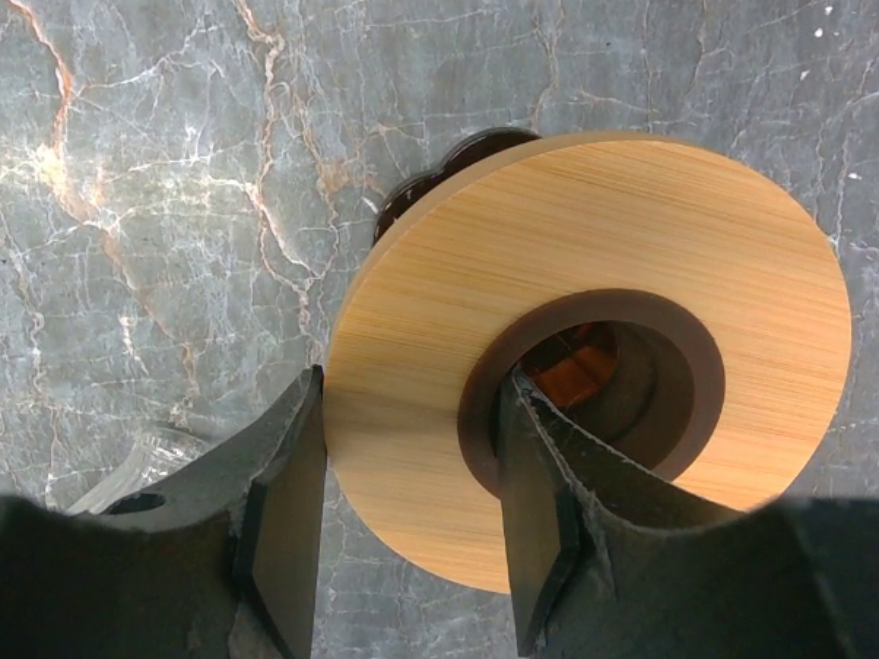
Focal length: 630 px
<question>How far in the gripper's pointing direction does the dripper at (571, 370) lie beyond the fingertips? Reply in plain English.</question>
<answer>Still 0.9 cm.</answer>
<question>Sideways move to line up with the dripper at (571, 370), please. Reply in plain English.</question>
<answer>Best guess: 4.0 cm right.</answer>
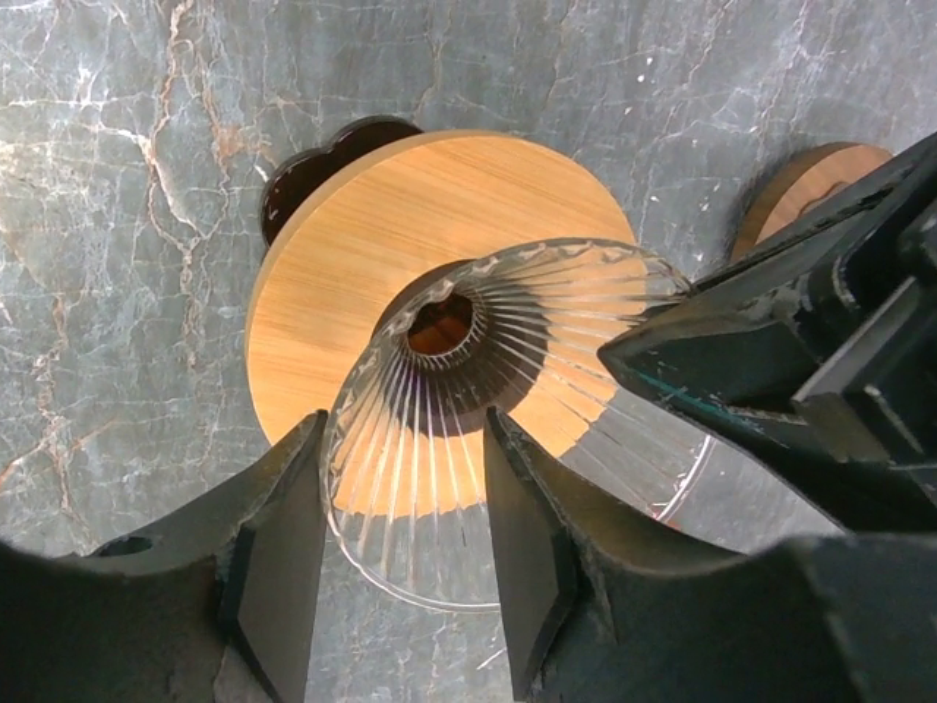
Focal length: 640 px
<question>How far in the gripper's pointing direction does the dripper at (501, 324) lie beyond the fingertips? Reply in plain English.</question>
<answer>Still 5.1 cm.</answer>
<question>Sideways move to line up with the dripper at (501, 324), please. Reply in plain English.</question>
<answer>Best guess: 2.9 cm right.</answer>
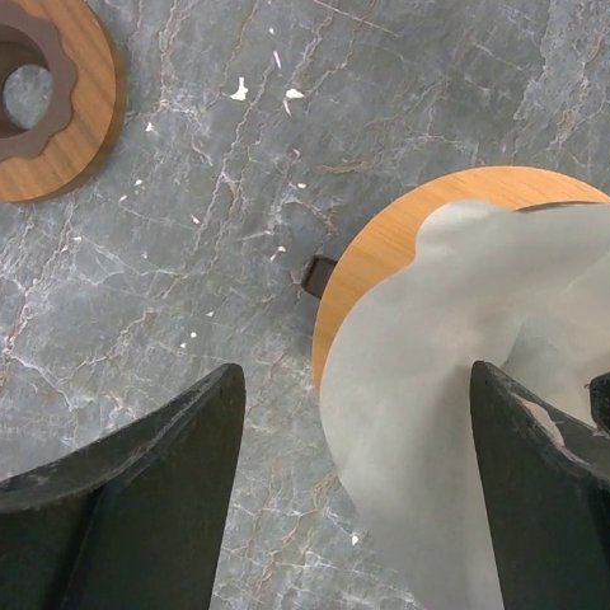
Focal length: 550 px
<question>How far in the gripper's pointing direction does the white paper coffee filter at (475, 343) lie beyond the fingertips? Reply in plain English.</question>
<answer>Still 0.9 cm.</answer>
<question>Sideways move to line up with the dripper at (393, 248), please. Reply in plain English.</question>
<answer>Best guess: 1.2 cm right.</answer>
